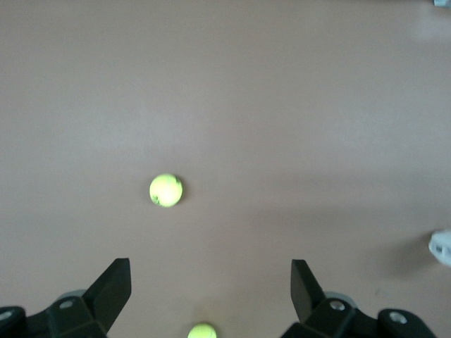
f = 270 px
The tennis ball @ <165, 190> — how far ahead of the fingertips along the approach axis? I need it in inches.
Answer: 16 in
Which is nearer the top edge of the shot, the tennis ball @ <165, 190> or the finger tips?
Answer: the tennis ball @ <165, 190>
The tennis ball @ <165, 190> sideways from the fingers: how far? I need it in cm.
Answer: 12 cm to the left
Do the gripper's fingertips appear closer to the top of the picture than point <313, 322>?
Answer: yes
